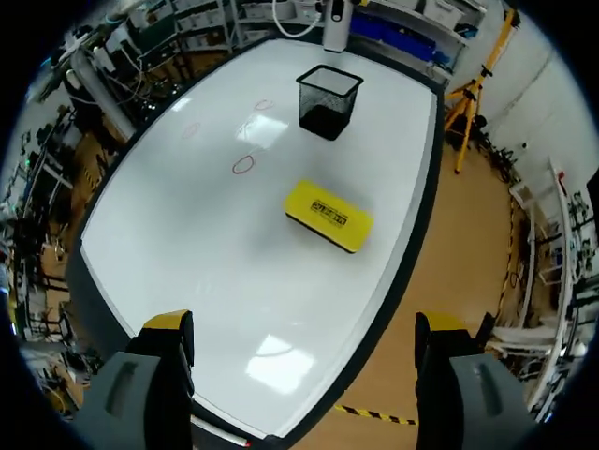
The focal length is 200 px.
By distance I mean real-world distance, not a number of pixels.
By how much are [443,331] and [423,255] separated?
3.931 ft

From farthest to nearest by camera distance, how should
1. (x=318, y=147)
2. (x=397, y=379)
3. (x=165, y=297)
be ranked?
(x=397, y=379) > (x=318, y=147) > (x=165, y=297)

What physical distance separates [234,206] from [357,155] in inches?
8.14

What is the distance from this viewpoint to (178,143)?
303 millimetres

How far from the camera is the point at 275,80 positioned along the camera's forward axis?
36.0 centimetres

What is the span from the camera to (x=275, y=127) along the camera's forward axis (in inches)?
12.27

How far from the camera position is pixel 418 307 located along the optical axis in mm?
957

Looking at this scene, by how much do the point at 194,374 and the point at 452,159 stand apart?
197.9 cm

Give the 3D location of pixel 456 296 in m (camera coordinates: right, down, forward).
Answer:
(1.011, 0.447, 0.970)

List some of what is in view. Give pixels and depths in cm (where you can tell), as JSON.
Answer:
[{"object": "eraser", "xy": [327, 216], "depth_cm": 23.7}, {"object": "mesh cup", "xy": [329, 101]}]

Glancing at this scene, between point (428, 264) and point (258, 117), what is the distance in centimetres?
118.6

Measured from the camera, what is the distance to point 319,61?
396mm

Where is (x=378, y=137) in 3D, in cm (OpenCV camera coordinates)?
(13.4, -16.6, 31.2)

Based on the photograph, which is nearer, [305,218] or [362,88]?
[305,218]

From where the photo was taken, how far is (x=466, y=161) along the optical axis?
1.29 meters

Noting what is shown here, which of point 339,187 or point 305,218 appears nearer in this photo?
point 305,218

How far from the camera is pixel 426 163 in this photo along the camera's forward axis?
0.30 meters

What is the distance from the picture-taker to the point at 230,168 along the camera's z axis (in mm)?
285
